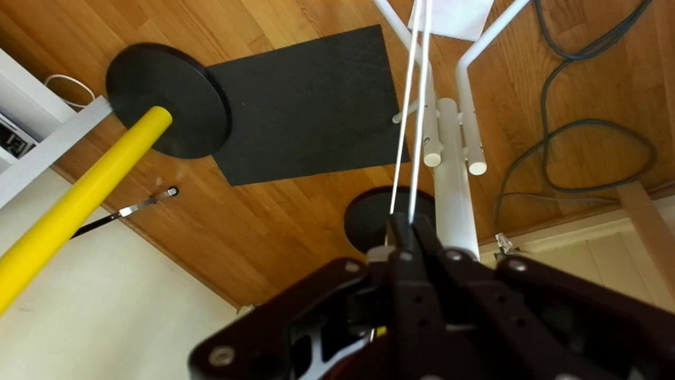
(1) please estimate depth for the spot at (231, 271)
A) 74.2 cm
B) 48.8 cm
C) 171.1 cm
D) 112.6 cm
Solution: C) 171.1 cm
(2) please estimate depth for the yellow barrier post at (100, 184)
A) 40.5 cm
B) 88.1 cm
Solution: B) 88.1 cm
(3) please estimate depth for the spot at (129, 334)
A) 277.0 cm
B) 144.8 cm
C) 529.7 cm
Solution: B) 144.8 cm
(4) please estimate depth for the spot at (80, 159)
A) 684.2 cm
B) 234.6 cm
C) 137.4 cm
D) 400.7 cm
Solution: C) 137.4 cm
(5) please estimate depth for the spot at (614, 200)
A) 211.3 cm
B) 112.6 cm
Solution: B) 112.6 cm
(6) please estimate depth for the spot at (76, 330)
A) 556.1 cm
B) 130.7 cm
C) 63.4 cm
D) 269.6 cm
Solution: B) 130.7 cm
